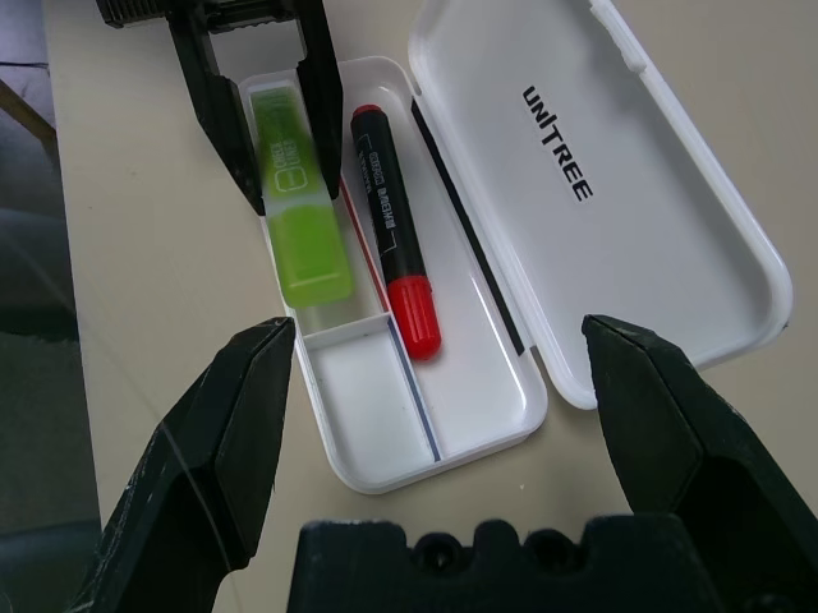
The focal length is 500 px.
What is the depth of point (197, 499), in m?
0.076
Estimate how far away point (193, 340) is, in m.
0.205
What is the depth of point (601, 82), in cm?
17.0
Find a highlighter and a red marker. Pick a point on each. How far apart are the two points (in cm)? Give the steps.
Highlighter: pixel (300, 217), depth ~ 18.9 cm
Red marker: pixel (398, 244), depth ~ 21.2 cm
Offset in the image plane ~ 3.7 cm
Depth offset = 21.2 - 18.9 = 2.3 cm
Straight-line distance = sqrt(offset in the image plane**2 + depth offset**2) = sqrt(3.7**2 + 2.3**2) = 4.4 cm
